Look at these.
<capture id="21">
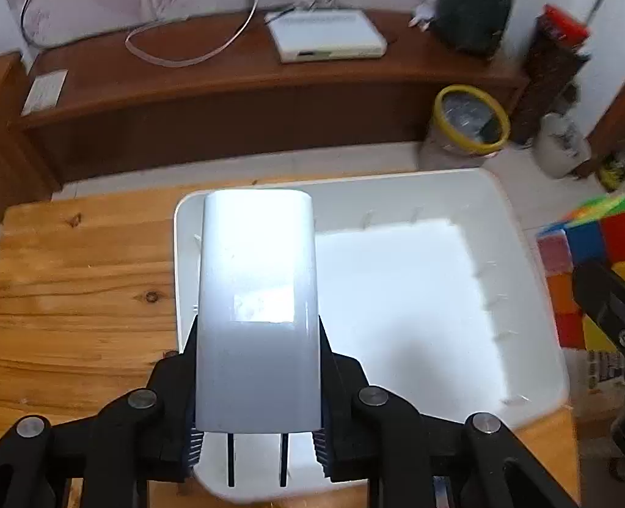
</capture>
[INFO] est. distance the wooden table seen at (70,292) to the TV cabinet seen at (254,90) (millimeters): 798
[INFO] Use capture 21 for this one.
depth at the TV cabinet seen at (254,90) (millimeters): 941
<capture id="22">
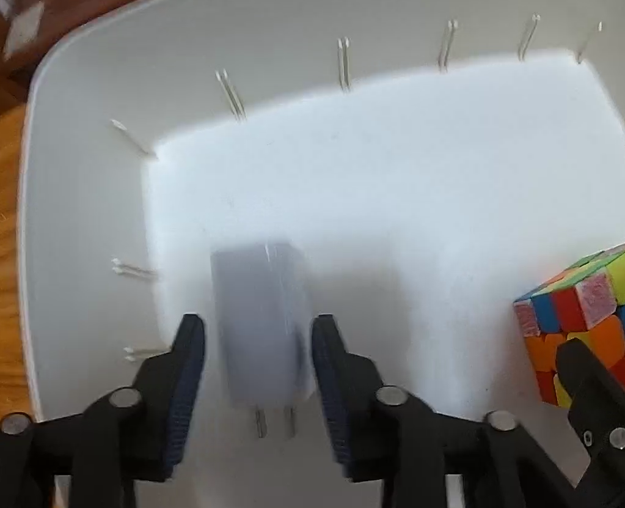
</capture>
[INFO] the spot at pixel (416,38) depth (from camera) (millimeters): 160
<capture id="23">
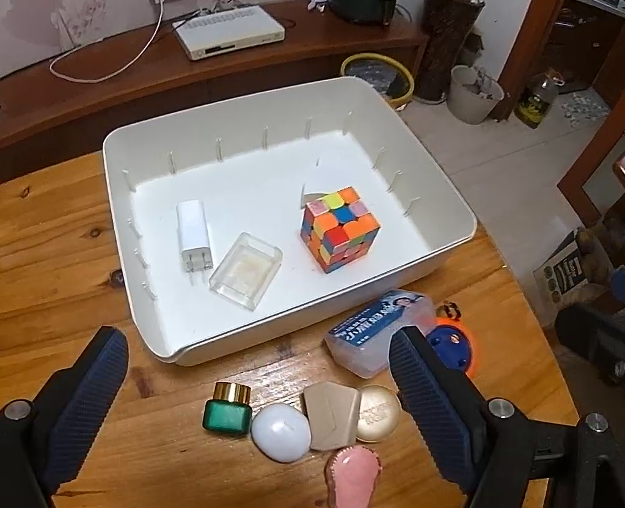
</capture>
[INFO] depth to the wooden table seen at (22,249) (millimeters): 338
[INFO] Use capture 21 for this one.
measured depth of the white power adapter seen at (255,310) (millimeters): 82
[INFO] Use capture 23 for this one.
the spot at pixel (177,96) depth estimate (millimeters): 1013
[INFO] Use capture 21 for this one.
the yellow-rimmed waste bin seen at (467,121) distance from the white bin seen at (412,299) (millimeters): 930
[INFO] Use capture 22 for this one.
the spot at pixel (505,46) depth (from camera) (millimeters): 174
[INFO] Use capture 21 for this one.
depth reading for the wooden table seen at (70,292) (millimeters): 311
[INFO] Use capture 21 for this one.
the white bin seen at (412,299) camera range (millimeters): 357
